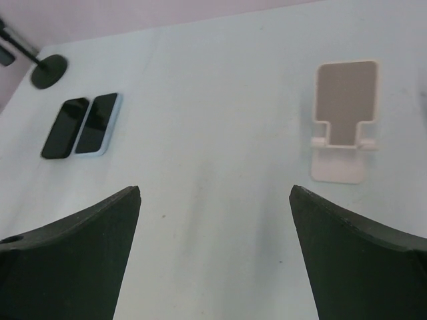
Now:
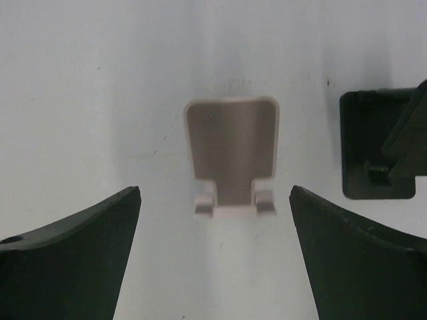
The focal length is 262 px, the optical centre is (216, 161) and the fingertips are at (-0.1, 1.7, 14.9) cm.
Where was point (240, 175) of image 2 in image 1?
[348, 119]
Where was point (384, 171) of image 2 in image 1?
out of view
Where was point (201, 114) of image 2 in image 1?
[327, 71]
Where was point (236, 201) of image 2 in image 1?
[343, 141]
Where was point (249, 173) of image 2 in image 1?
[355, 117]
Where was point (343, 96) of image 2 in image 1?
out of view
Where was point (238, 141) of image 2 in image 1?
[350, 91]
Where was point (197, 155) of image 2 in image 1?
[320, 100]
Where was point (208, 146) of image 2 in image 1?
[328, 94]
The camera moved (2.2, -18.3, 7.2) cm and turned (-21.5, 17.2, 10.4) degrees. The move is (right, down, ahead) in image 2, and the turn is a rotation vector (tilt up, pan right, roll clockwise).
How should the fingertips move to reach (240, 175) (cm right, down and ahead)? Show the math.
In image 1: (348, 119)
Lens distortion: small
Corrected for the turn = (348, 119) rotated by (21.5, -17.2, -10.4) degrees = (253, -2)
Disparity in y = -2 - 175 = -177 px
Pixels from centre = -2 - 161 = -163 px
Depth = (focal length × move down - pixels from centre × move ahead) / disparity = (262 × (-18.3) - (-163) × 7.2) / (-177) = (-4794.6 - (-1173.6)) / (-177) = -3621 / (-177) = 20.5 cm
Right of the camera = (x - centre x) × depth / focal length = (240 - 216) × 20.5 / 262 = 1.9 cm
Down from the camera = (y - centre y) × depth / focal length = (175 - 161) × 20.5 / 262 = 1.1 cm
Offset = (right, down, depth) - fingertips = (1.9, 1.1, 20.5) - (-0.1, 1.7, 14.9) = (2.0, -0.6, 5.6) cm
Would closing now pinch that exact spot? no
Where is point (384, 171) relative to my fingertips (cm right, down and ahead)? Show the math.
In image 1: out of view, so can't triangulate
Depth ≈ 22.0 cm
Right of the camera ≈ 14.3 cm
Down from the camera ≈ 0.8 cm
Offset = (right, down, depth) - fingertips = (14.3, 0.8, 22.0) - (-0.1, 1.7, 14.9) = (14.4, -0.9, 7.1) cm
Would closing now pinch that exact spot? no
